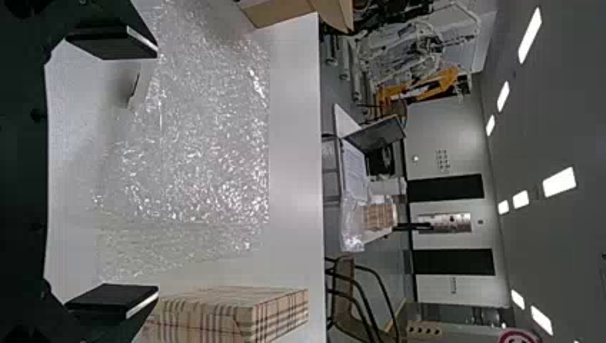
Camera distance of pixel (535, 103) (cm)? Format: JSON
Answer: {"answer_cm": 513}
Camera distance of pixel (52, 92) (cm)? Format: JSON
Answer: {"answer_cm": 21}
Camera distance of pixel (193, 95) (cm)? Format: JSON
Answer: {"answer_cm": 32}
